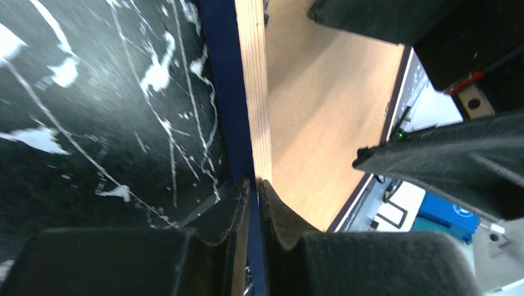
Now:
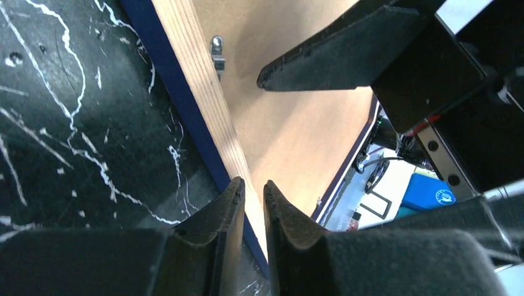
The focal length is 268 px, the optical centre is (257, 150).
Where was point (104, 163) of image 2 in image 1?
[216, 179]
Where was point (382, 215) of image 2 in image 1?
[397, 224]
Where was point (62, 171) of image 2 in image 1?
[195, 184]
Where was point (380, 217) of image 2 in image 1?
[395, 226]
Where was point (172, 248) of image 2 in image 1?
on the gripper
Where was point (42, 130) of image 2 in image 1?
[192, 157]
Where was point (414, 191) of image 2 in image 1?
[431, 201]
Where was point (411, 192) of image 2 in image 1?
[428, 202]
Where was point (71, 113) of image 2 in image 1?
[206, 145]
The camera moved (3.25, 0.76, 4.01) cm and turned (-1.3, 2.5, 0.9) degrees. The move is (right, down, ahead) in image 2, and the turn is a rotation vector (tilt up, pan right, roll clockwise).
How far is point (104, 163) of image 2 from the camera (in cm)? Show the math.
In image 1: (216, 179)
Lens distortion: small
Corrected for the turn = (216, 179) rotated by (1.3, -2.5, -0.9) degrees = (204, 174)
Disparity in x = 204 − 104 = 100 px
Pixels from centre = 204 − 257 = -53 px
Depth = (focal length × move right − pixels from centre × move ahead) ÷ disparity = (268 × 3.25 − (-53) × 4.01) ÷ 100 = (871 − (-212.53)) ÷ 100 = 1083.53 ÷ 100 = 10.8 cm
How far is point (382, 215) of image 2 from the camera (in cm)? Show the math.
In image 1: (397, 224)
Lens distortion: small
Corrected for the turn = (397, 224) rotated by (1.3, -2.5, -0.9) degrees = (383, 214)
Disparity in x = 383 − 382 = 1 px, too small to triangulate
Depth by eye ≈ 228.4 cm
